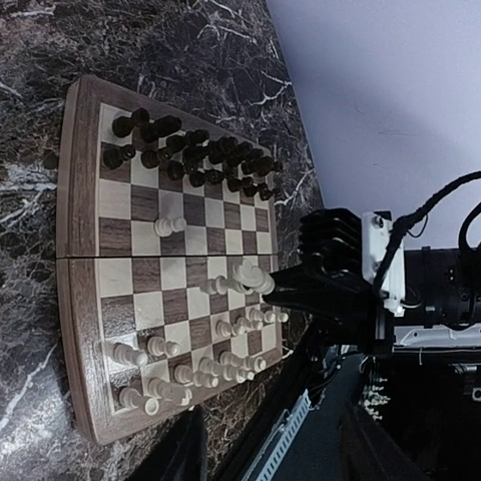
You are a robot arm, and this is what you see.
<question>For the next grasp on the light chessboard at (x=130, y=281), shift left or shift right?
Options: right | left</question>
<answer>left</answer>
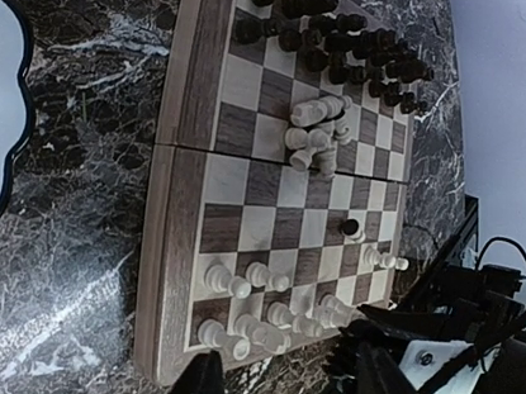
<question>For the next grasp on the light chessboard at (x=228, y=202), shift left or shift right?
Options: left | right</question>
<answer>left</answer>
